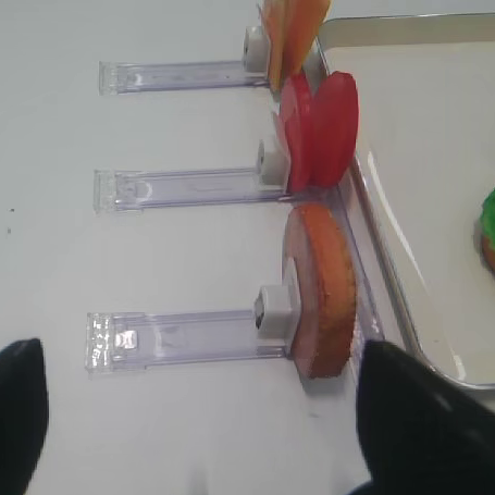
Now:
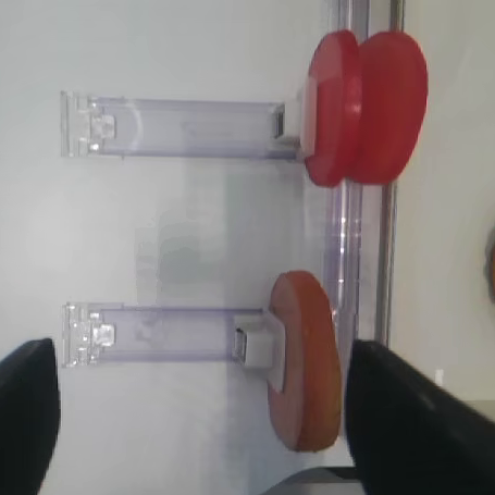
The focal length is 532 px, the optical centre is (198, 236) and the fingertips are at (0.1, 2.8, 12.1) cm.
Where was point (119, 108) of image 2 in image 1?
[137, 181]
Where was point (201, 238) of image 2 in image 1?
[208, 261]
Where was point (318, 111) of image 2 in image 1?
[286, 132]
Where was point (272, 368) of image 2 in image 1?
[290, 312]
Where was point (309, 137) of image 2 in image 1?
[283, 147]
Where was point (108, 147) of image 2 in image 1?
[129, 202]
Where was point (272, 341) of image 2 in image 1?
[287, 288]
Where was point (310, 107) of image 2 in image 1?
[281, 134]
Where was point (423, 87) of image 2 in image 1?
[355, 100]
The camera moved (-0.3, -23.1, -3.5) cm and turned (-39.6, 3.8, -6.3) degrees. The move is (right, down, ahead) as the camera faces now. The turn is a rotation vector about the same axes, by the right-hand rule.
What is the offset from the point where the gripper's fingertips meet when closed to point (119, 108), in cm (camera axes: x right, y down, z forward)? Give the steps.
In image 1: (137, 181)
Lens distortion: small
With the camera's turn undone = (137, 181) rotated by (39.6, -3.8, 6.3) degrees = (101, -323)
Shift in y = -323 − 108 = -431 px
Pixels from centre = -323 − 236 = -559 px
Depth = (focal length × move down − pixels from centre × move ahead) ÷ shift = (532 × (-23.1) − (-559) × (-3.5)) ÷ (-431) = (-12289.2 − 1956.5) ÷ (-431) = -14245.7 ÷ (-431) = 33.1 cm
Right of the camera = (x − centre x) × depth ÷ focal length = (119 − 198) × 33.1 ÷ 532 = -4.9 cm
Down from the camera = (y − centre y) × depth ÷ focal length = (108 − 236) × 33.1 ÷ 532 = -8.0 cm
From the fingertips = (right, down, depth) − fingertips = (-4.9, -8.0, 33.1) − (0.1, 2.8, 12.1) = (-5.0, -10.8, 21.0) cm
If I closed now, would that point be between the fingertips? no
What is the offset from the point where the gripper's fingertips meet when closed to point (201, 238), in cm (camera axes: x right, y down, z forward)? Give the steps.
In image 1: (208, 261)
Lens distortion: small
With the camera's turn undone = (208, 261) rotated by (39.6, -3.8, 6.3) degrees = (190, -164)
Shift in y = -164 − 238 = -402 px
Pixels from centre = -164 − 236 = -400 px
Depth = (focal length × move down − pixels from centre × move ahead) ÷ shift = (532 × (-23.1) − (-400) × (-3.5)) ÷ (-402) = (-12289.2 − 1400) ÷ (-402) = -13689.2 ÷ (-402) = 34.1 cm
Right of the camera = (x − centre x) × depth ÷ focal length = (201 − 198) × 34.1 ÷ 532 = 0.2 cm
Down from the camera = (y − centre y) × depth ÷ focal length = (238 − 236) × 34.1 ÷ 532 = 0.1 cm
From the fingertips = (right, down, depth) − fingertips = (0.2, 0.1, 34.1) − (0.1, 2.8, 12.1) = (0.1, -2.7, 22.0) cm
If I closed now, would that point be between the fingertips? no
